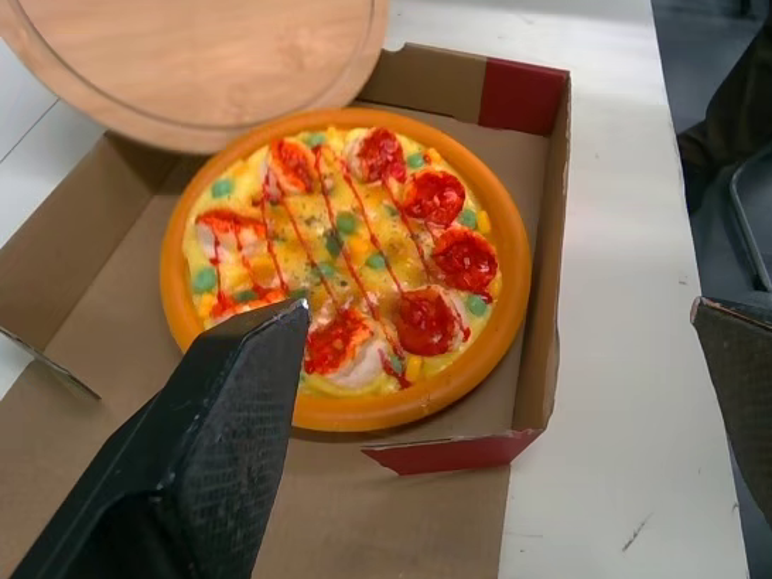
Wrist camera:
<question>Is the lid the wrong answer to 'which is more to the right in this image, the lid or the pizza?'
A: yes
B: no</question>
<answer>A</answer>
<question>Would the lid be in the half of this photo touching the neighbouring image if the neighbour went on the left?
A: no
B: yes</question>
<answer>B</answer>
